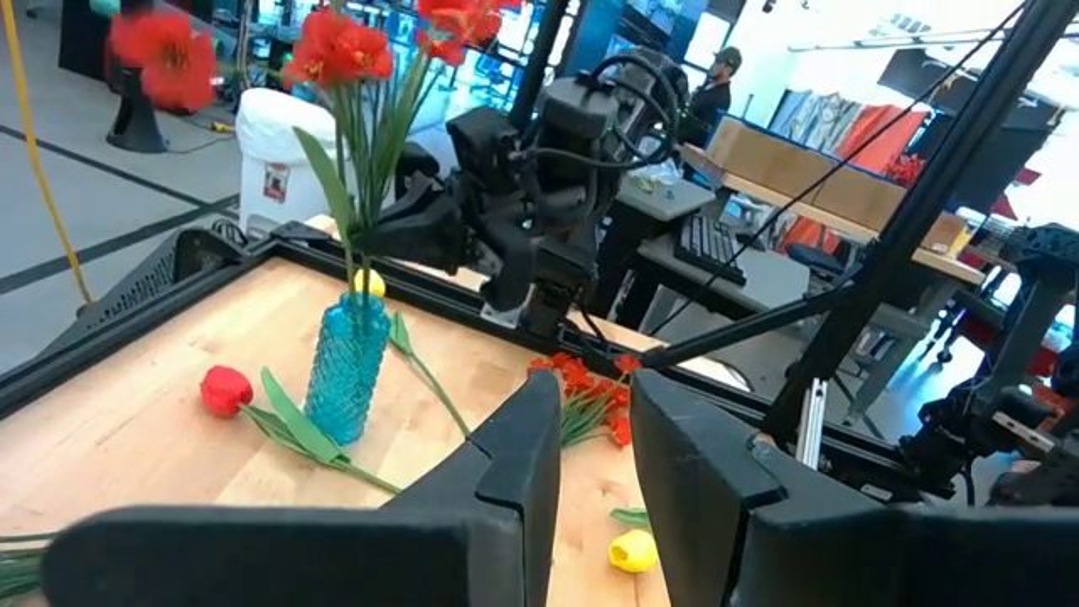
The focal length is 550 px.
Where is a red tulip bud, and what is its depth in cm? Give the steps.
Pixel: (225, 392)
Endpoints: (206, 374), (241, 408)
Apparent span = √((241 - 206)² + (408 - 374)²) = 49 px
Actual span ≈ 4.2 cm
Distance from the camera = focal length · actual span / apparent span = 550 · 4.2 / 49 = 47.1 cm
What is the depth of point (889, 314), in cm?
298.0
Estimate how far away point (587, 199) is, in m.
0.476
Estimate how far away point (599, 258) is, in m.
1.333
